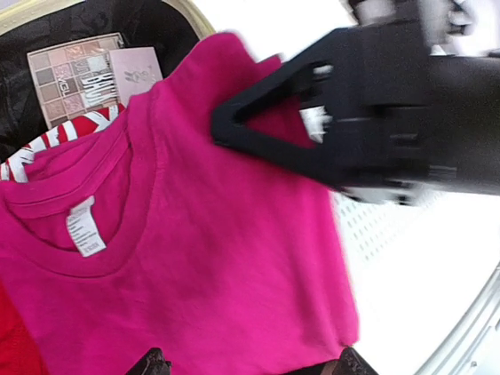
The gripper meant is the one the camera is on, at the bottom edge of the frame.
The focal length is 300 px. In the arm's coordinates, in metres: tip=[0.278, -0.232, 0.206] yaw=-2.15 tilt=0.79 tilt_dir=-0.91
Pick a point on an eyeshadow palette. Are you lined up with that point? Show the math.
Eyeshadow palette: pixel (72, 73)
Going straight down, the gripper lands at: (207, 333)
Offset right in the image: about -0.142 m
Offset up in the image: about 0.221 m
Image right, in the arm's axes = (cos(yaw), sin(yaw)) = (cos(-2.15), sin(-2.15)) = (-0.547, -0.837)
Image up, in the arm's axes = (-sin(yaw), cos(yaw)) = (0.837, -0.547)
Move = offset right * image right + offset up * image up = -0.142 * (-0.547, -0.837) + 0.221 * (0.837, -0.547) = (0.263, -0.002) m
Target = tip + move = (0.278, -0.232) + (0.263, -0.002) = (0.541, -0.234) m
Length of the move = sqrt(0.263^2 + (-0.002)^2) = 0.263 m
Lined up (within 0.02 m)? 0.263 >= 0.02, so no
